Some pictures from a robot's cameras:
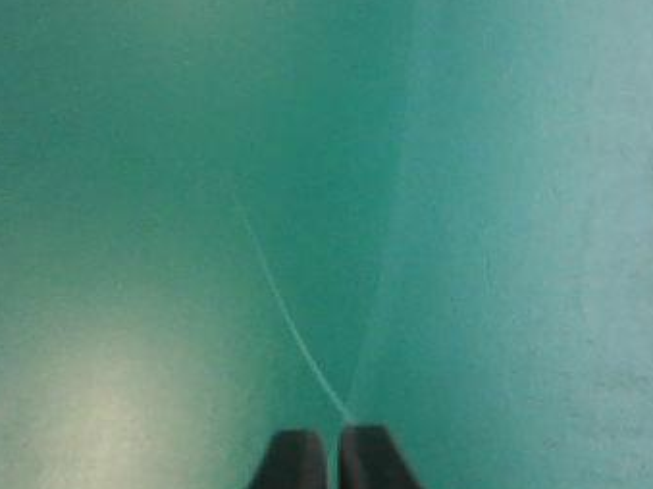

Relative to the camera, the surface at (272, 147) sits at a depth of 34.5 centimeters.
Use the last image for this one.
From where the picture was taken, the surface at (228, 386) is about 33.6 centimeters away.
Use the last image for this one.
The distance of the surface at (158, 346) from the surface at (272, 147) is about 8.3 centimeters.
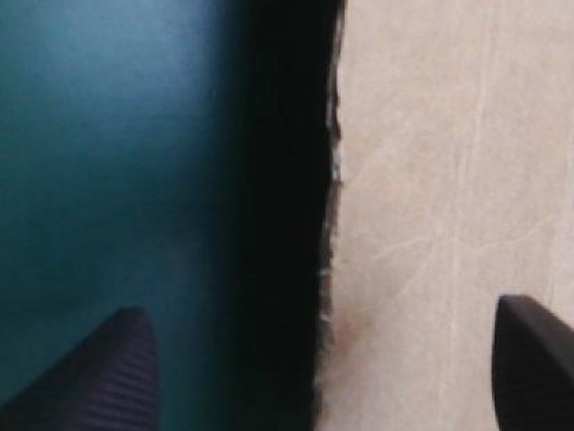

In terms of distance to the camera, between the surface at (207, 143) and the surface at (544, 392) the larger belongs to the surface at (207, 143).
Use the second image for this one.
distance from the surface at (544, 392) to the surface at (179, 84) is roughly 8.7 centimeters
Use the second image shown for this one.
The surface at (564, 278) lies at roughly 20.0 centimeters from the camera.
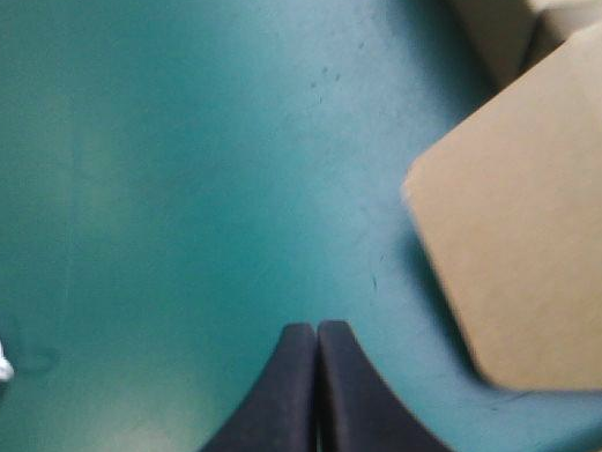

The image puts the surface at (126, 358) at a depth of 32.3 centimeters.
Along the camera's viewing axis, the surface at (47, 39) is 39.2 centimeters out.
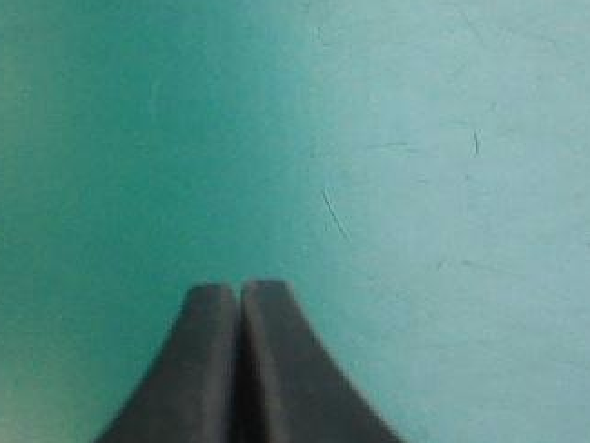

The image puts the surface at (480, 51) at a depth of 30.8 centimeters.
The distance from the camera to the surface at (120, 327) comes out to 29.1 centimeters.
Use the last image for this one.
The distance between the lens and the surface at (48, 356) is 29.0 centimeters.
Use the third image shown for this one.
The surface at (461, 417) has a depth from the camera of 29.0 centimeters.
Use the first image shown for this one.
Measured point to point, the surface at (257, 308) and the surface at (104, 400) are 6.4 centimeters apart.
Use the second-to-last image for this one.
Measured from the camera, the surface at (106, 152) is 36.2 centimeters away.
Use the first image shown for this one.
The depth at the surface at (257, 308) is 33.8 centimeters.
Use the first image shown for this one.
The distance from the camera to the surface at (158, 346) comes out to 34.2 centimeters.
